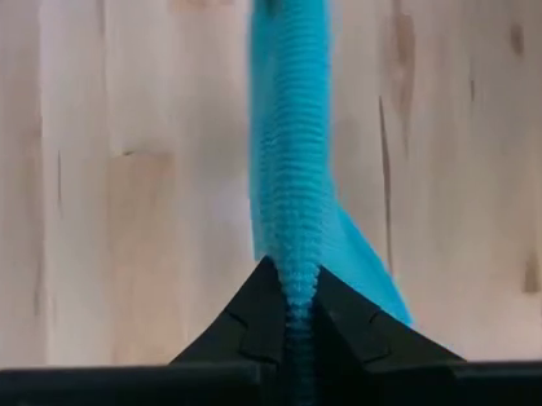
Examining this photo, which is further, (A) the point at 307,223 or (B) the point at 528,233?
(B) the point at 528,233

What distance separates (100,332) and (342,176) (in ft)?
0.617

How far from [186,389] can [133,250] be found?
253 mm

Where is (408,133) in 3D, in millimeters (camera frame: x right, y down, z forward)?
(84, -43, 263)

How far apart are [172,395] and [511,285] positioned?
272mm

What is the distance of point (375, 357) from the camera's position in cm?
6.1

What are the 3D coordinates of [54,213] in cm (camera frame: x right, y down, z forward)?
(-14.5, 0.7, 27.7)

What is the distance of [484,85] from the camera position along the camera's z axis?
0.260 meters

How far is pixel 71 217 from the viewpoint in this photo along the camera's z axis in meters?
0.276

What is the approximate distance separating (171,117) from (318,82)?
0.615 ft

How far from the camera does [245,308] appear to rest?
0.076 metres

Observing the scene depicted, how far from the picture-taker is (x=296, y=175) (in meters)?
0.096

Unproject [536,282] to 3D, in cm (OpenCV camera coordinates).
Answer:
(15.9, 4.8, 25.6)

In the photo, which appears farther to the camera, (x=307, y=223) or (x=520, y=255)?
(x=520, y=255)

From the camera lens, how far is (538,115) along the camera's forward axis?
257 millimetres

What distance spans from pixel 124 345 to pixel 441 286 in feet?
0.674

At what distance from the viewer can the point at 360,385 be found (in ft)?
0.205

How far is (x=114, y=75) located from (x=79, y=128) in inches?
1.67

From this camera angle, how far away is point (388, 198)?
0.862ft

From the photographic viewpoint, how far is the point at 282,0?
11.4 cm

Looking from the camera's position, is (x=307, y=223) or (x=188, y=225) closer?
(x=307, y=223)
